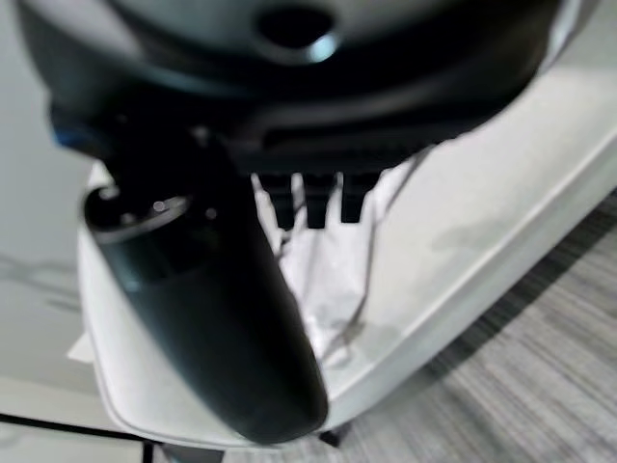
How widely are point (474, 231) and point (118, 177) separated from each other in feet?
1.149

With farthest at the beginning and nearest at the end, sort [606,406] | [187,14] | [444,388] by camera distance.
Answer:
[444,388], [606,406], [187,14]

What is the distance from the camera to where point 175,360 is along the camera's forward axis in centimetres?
8.0

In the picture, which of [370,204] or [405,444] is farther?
[405,444]

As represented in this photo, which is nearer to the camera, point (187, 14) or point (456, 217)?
point (187, 14)

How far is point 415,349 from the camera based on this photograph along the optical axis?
41.7 centimetres

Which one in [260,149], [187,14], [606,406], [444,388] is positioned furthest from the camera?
[444,388]

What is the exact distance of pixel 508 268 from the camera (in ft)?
1.264

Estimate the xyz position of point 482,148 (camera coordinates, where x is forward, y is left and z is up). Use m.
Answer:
(0.319, -0.191, 0.102)

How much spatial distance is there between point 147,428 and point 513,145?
1.814ft

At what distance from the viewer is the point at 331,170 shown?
73 millimetres

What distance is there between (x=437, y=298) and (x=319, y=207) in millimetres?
309

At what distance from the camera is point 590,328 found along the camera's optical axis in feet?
1.566

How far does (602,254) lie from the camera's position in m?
0.509

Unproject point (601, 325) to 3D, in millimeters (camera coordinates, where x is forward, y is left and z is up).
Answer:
(468, -478, -137)

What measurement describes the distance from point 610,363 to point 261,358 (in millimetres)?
618

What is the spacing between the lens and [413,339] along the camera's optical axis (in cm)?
39.8

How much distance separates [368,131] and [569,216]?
452 millimetres

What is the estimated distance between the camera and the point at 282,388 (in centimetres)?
9.3

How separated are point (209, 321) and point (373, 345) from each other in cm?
34.7

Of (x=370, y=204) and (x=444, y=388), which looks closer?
(x=370, y=204)

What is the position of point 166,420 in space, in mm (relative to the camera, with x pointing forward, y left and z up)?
(401, 193, -245)

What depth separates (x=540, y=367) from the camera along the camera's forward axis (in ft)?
1.647
